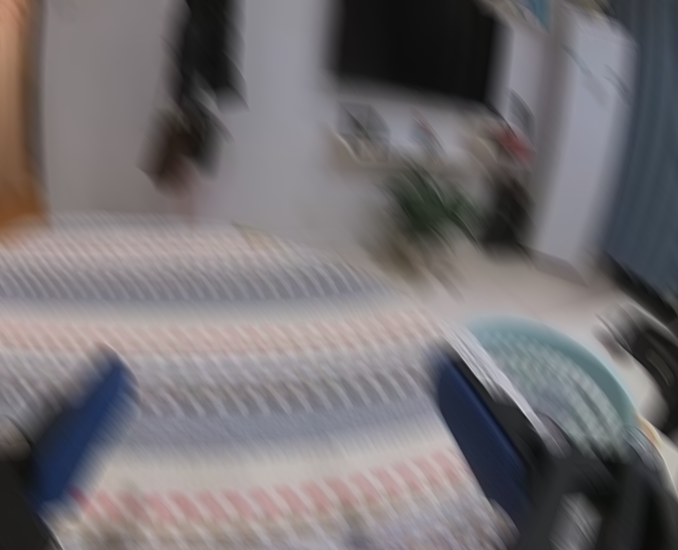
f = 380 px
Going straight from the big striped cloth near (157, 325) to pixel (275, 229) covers 1681 mm.
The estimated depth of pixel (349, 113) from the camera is 1751 mm.
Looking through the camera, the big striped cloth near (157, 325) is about 255 mm away.
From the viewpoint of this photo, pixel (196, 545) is 132 mm away.
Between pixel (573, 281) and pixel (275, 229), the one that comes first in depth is pixel (275, 229).
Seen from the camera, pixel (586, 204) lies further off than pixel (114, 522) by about 1948 mm.
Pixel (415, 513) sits 170 mm from the camera.
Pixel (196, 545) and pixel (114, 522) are 41 mm apart.
